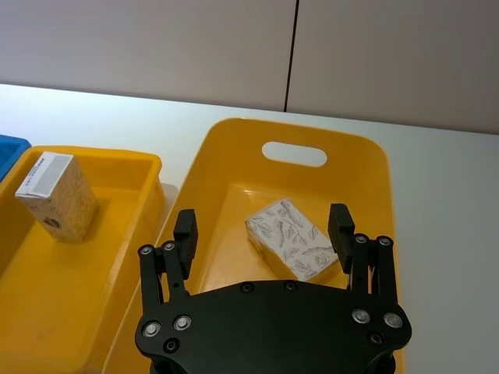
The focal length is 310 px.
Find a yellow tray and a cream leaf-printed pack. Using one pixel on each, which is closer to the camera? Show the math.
Yellow tray: pixel (231, 182), depth: about 43.8 cm
Cream leaf-printed pack: pixel (281, 233), depth: about 30.9 cm
Comparison: 30.9 < 43.8
Closer to the camera: cream leaf-printed pack
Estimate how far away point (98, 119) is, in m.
0.537
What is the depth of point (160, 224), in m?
0.402
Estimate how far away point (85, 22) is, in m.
0.484
